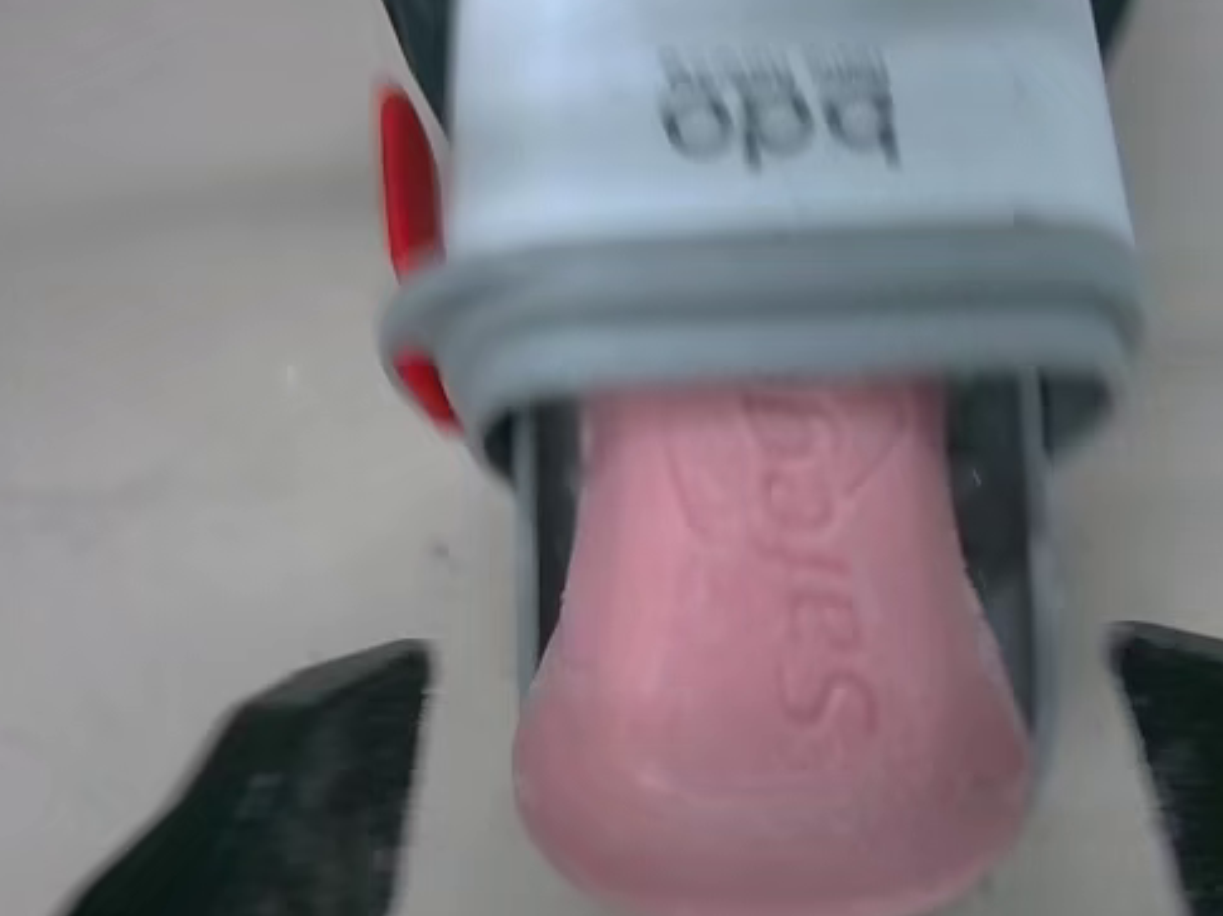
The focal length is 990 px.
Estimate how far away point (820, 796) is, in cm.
8.3
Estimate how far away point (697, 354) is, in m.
0.088
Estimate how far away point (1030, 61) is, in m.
0.094
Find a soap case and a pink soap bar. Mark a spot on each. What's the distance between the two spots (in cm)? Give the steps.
Soap case: at (767, 142), depth ≈ 9.1 cm
Pink soap bar: at (772, 685), depth ≈ 8.4 cm
Offset across the image ≈ 4.9 cm
Depth offset = 9.1 − 8.4 = 0.7 cm
Total distance = √(offset across the image² + depth offset²) = √(4.9² + 0.7²) = 4.9 cm
